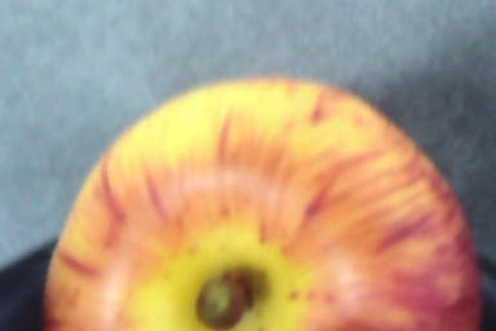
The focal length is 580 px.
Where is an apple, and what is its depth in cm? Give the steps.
Location: (262, 242)
Endpoints: (52, 263), (475, 263)
Span in pixels = 475 - 52 = 423 px
Actual span ≈ 6.1 cm
Depth = focal length × actual span / span in pixels = 580 × 6.1 / 423 = 8.4 cm
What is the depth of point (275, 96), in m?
0.082
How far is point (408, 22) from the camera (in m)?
0.142
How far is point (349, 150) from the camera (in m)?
0.077
